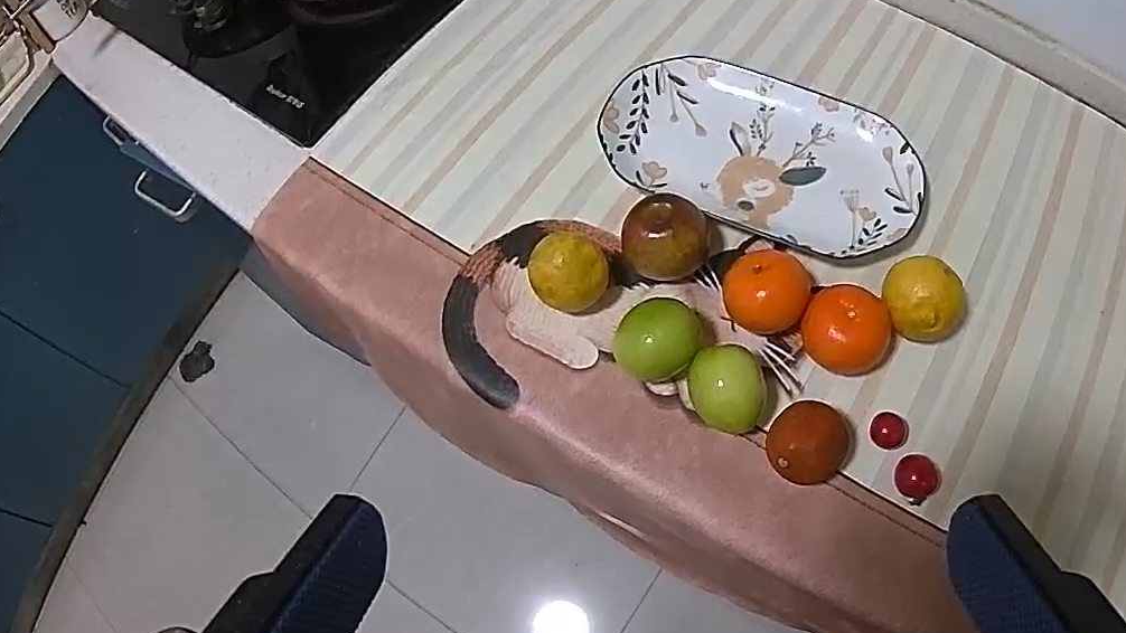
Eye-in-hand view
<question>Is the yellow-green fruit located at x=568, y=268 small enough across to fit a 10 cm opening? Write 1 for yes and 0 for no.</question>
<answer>1</answer>
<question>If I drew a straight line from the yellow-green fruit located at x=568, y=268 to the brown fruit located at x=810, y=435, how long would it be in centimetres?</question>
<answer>20.1</answer>
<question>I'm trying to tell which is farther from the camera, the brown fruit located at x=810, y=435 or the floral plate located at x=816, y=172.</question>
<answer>floral plate</answer>
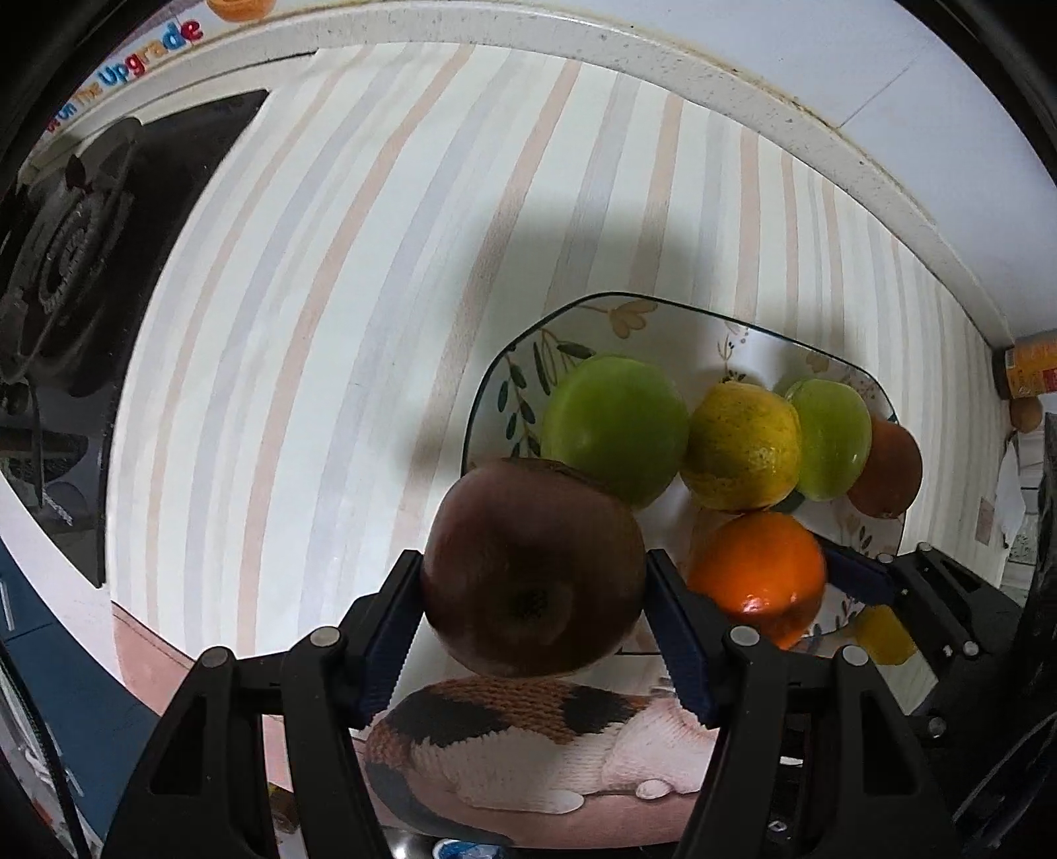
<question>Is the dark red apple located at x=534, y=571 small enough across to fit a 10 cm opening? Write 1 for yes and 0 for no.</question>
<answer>1</answer>
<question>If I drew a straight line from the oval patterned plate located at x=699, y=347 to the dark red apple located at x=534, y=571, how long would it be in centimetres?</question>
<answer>14.2</answer>
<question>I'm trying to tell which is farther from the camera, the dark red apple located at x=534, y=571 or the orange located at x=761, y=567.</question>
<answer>orange</answer>
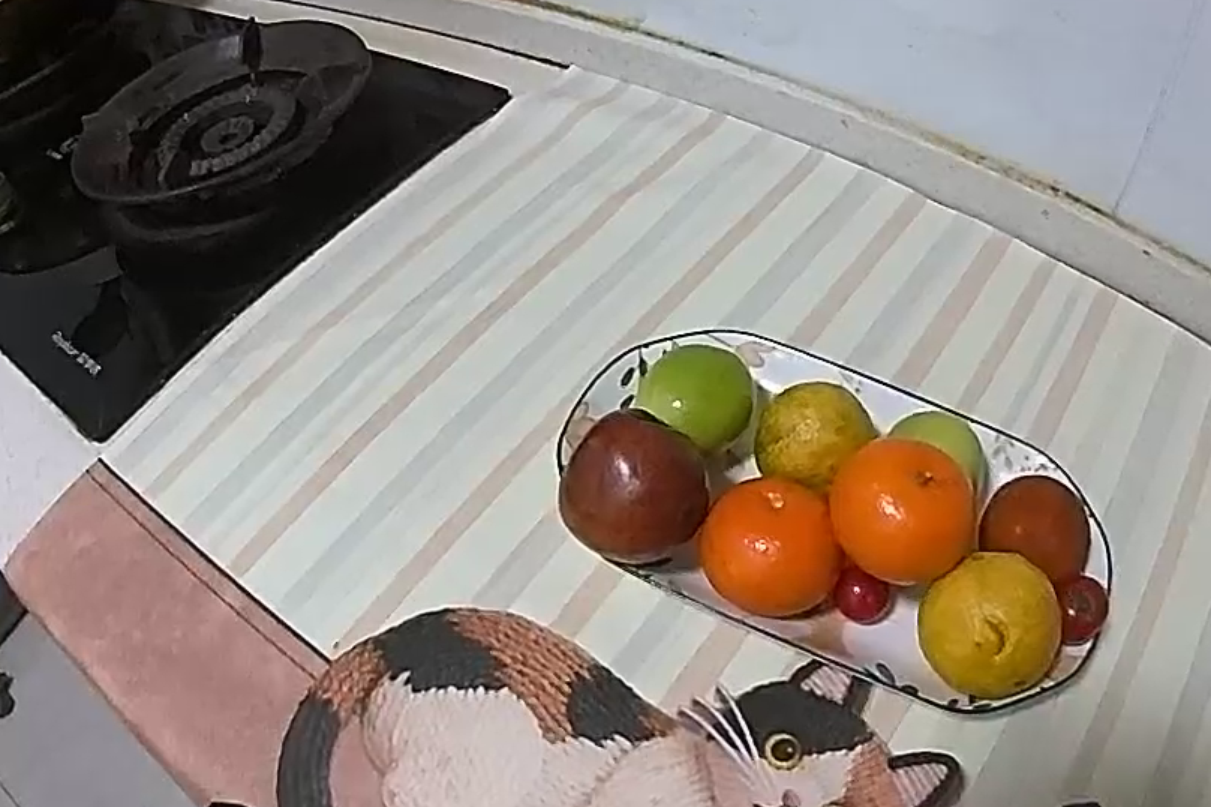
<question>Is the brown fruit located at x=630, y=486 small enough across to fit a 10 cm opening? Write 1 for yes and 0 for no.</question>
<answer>1</answer>
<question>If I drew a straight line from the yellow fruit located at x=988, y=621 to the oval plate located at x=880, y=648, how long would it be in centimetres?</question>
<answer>6.5</answer>
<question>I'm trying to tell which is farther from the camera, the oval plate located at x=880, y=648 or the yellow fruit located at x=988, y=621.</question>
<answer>oval plate</answer>
